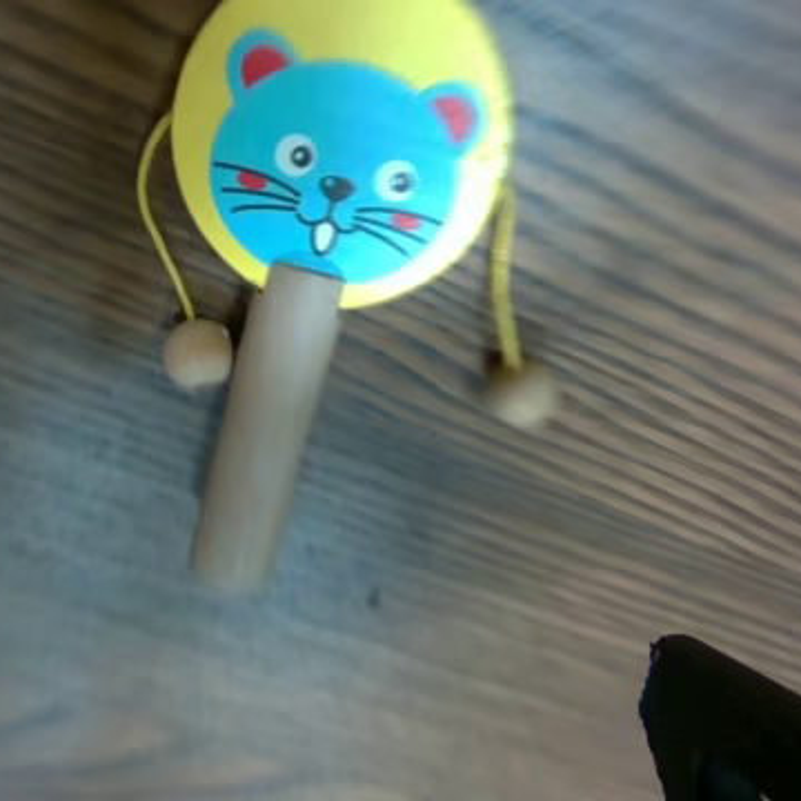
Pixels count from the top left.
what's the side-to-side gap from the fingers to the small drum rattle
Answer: right by 0.007m
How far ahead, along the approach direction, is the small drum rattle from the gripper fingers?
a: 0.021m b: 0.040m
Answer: b: 0.040m
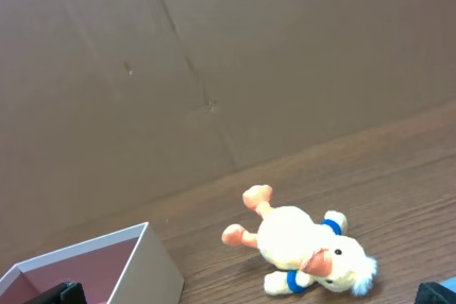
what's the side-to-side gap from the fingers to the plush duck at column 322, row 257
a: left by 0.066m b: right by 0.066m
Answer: b: right by 0.066m
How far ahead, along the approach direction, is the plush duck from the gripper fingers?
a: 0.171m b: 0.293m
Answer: a: 0.171m
